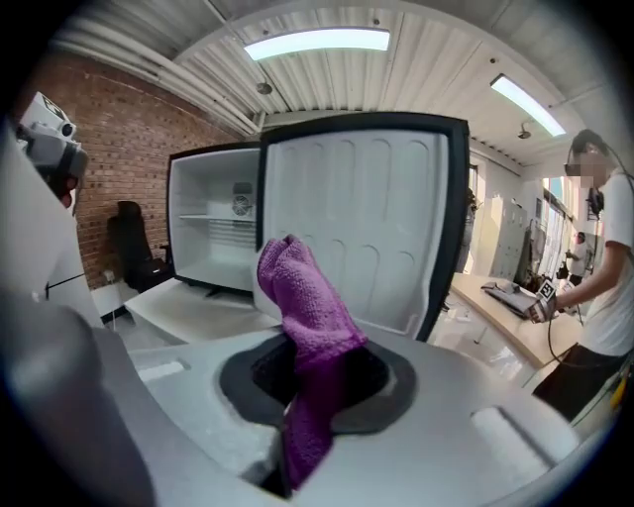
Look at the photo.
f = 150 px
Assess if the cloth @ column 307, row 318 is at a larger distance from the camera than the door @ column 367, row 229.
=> no
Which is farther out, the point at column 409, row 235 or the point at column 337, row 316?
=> point at column 409, row 235
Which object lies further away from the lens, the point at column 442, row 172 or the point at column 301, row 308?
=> point at column 442, row 172
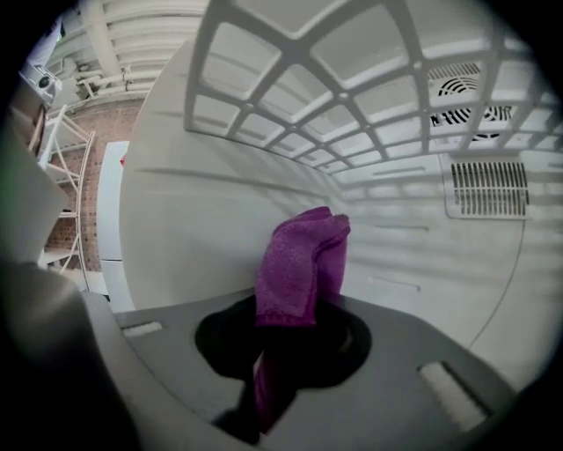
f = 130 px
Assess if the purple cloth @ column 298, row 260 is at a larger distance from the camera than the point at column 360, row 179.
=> no
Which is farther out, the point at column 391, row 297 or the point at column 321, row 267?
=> point at column 391, row 297
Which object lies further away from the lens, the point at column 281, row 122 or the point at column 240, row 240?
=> point at column 240, row 240
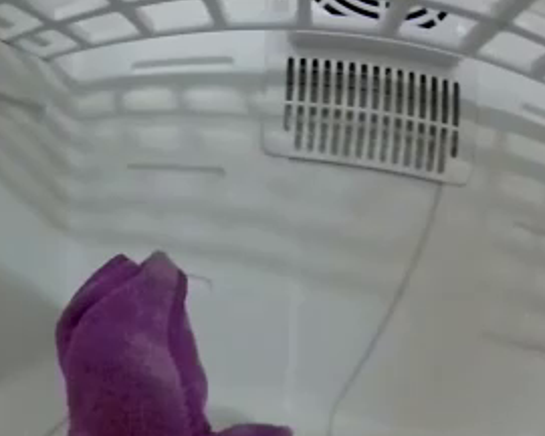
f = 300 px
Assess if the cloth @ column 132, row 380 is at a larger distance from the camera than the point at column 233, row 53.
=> no
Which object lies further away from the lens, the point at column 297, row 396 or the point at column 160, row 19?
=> point at column 297, row 396
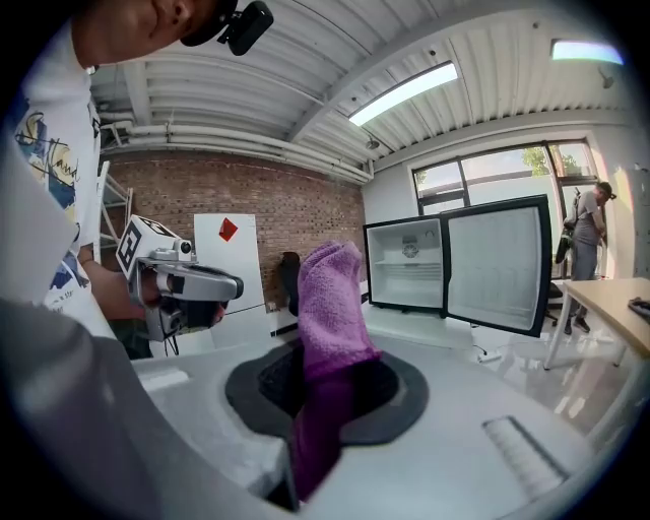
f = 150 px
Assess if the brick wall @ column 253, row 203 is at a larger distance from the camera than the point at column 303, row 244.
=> no
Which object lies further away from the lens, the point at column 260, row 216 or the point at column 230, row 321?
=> point at column 260, row 216
